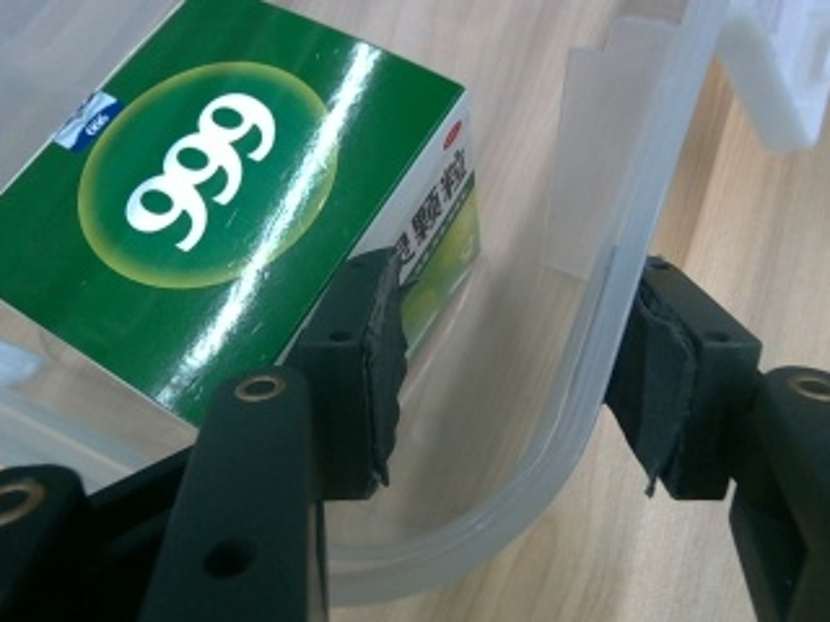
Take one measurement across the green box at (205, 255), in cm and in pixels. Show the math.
Actual size ≈ 8.4 cm
Edge pixels: (123, 379), (351, 36)
Size in the image = √((351 − 123)² + (379 − 36)²) = 412 px
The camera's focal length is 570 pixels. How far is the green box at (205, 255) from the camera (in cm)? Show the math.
Distance from the camera = focal length × actual size / size in the image = 570 × 8.4 / 412 = 11.6 cm
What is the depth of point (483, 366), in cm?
17.8
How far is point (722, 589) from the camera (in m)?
0.151
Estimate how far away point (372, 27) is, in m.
0.230
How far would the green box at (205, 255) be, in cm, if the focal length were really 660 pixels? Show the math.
Distance from the camera = focal length × actual size / size in the image = 660 × 8.4 / 412 = 13.5 cm
